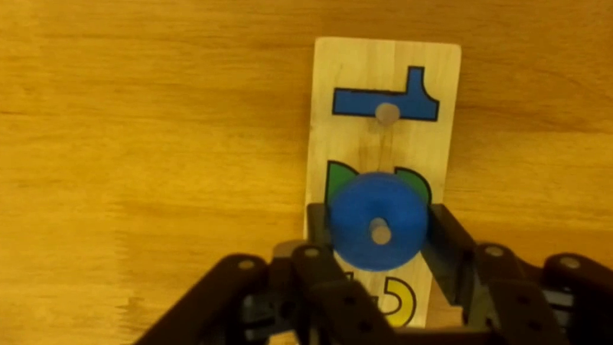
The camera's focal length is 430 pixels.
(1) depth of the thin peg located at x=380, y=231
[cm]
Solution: Roughly 15.3 centimetres from the viewpoint.
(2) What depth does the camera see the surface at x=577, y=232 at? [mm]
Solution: The surface at x=577, y=232 sits about 183 millimetres away.
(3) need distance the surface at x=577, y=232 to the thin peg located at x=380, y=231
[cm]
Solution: 9.3 centimetres or so.
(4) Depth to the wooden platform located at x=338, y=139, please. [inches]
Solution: Its depth is about 6.9 inches.
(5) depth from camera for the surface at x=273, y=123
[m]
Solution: Roughly 0.176 metres.
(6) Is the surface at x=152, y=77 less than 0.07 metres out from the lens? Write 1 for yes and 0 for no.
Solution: 0
